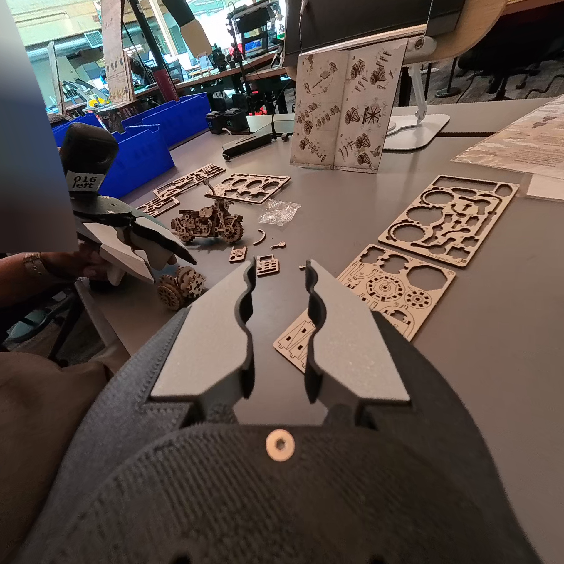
is the motorcycle at 207,224 more distant from the lens than the sub-assembly at 180,288 yes
is the point at 486,256 more distant from the lens than the point at 469,110 no
is the open instruction booklet at 345,106 more distant from the lens than the point at 58,10 no
is the point at 351,236 more distant from the lens than the point at 270,364 yes
